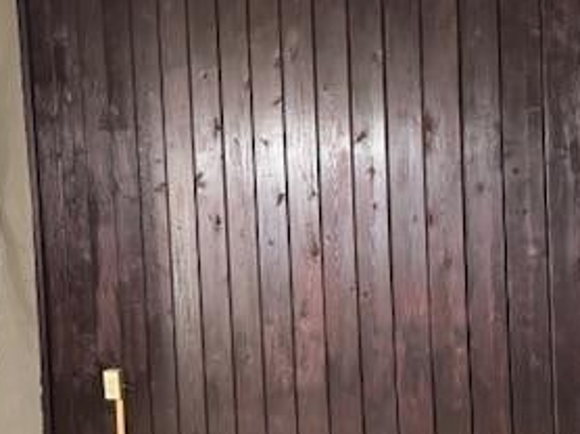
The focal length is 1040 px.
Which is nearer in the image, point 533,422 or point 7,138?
point 533,422

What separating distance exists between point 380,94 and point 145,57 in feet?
2.89

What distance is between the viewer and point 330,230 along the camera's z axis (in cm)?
333

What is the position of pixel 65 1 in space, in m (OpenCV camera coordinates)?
(-0.82, -0.78, 3.74)

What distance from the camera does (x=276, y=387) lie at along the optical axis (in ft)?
11.3

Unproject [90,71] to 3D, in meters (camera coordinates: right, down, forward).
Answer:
(-0.72, -0.52, 3.70)

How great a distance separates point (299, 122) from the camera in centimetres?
336

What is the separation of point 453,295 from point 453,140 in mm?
463

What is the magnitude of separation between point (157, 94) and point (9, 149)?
62 centimetres

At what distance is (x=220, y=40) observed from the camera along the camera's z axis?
3473 millimetres

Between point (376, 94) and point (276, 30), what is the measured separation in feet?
1.34

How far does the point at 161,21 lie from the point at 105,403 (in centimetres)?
139

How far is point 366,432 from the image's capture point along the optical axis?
333cm

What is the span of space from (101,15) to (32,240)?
87cm

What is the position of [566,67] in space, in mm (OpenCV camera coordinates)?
(771, -417, 2998)

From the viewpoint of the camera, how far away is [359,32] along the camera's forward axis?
327 cm

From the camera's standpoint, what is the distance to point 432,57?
3162mm

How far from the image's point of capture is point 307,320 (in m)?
3.39

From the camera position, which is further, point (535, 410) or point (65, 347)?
point (65, 347)

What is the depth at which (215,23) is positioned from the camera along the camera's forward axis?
348 cm

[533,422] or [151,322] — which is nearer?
[533,422]
